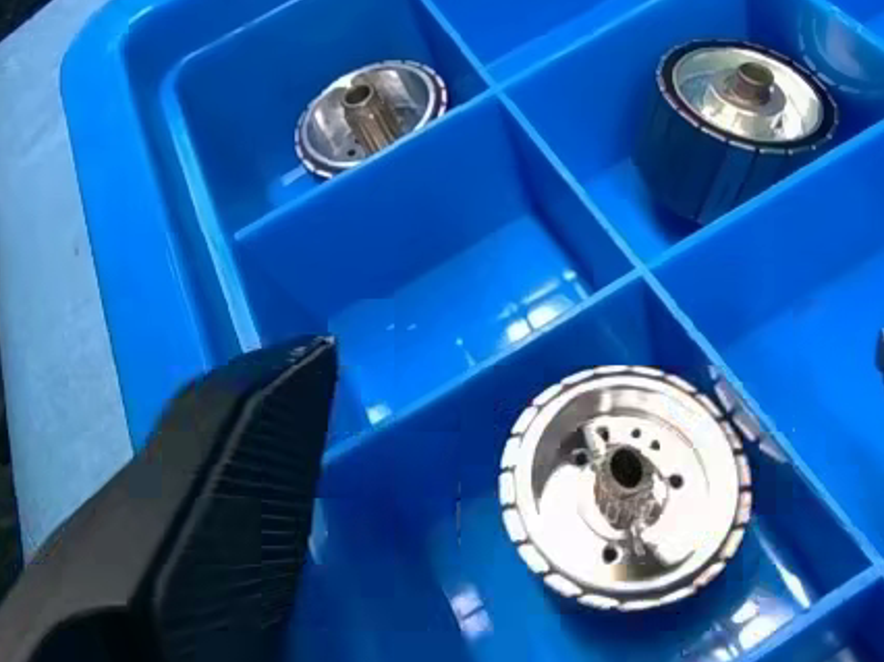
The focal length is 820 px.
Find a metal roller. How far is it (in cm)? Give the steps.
Location: (737, 119)
Edge pixels: (640, 169), (799, 68)
Size in pixels = √((799 − 640)² + (169 − 68)²) = 188 px
Physical size ≈ 3.6 cm
Depth = focal length × physical size ÷ size in pixels = 820 × 3.6 ÷ 188 = 15.7 cm
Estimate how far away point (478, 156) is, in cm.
16.2
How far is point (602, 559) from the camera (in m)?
0.118
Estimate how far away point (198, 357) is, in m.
0.118
